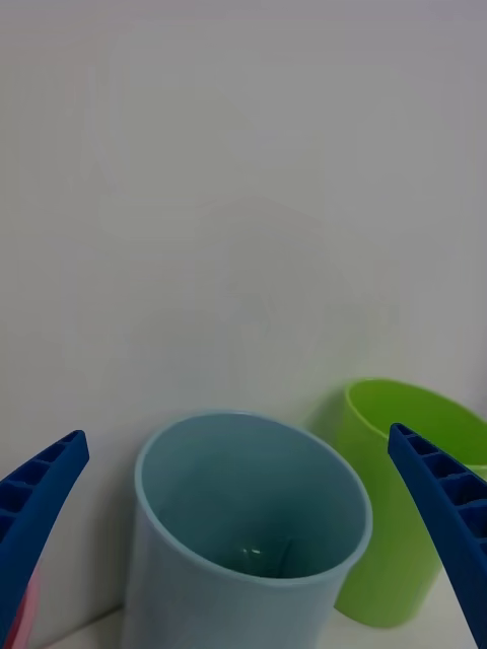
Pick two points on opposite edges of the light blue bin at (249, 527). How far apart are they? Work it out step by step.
Physical size ≈ 14.7 cm
Edge pixels: (135, 527), (367, 545)
Size in the image = √((367 − 135)² + (545 − 527)²) = 233 px
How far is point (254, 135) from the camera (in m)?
0.280
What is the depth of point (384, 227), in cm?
40.2
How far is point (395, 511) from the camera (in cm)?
38.2
